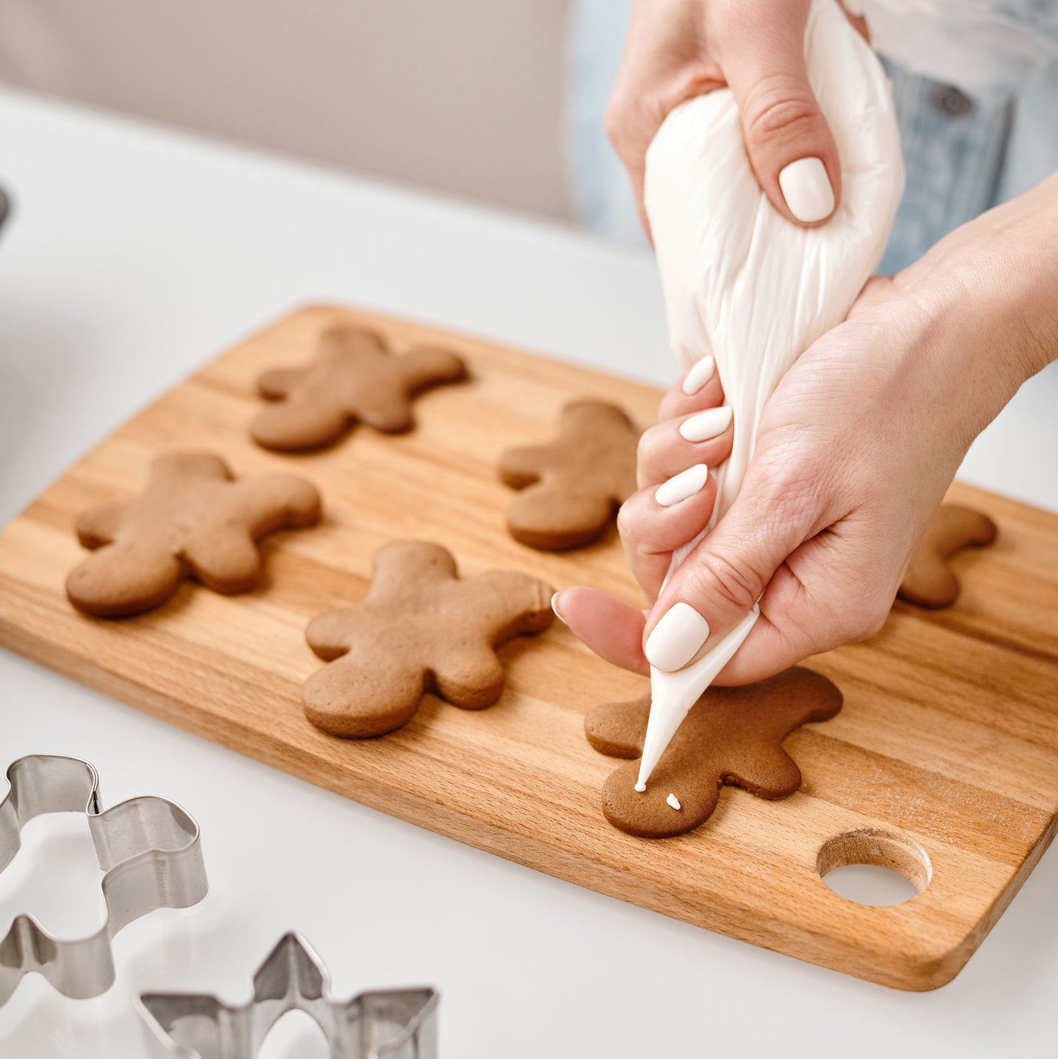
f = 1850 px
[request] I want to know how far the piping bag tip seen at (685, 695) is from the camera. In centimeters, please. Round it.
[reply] 49 centimeters
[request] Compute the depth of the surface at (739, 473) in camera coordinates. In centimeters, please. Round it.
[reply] 51 centimeters
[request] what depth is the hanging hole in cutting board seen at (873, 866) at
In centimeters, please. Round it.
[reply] 49 centimeters
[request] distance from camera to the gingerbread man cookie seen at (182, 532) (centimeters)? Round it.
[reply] 56 centimeters
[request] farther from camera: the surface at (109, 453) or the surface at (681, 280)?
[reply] the surface at (109, 453)
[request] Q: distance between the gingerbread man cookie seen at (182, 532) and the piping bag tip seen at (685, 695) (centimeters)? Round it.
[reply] 17 centimeters
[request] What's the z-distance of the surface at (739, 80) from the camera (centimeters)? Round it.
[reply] 53 centimeters
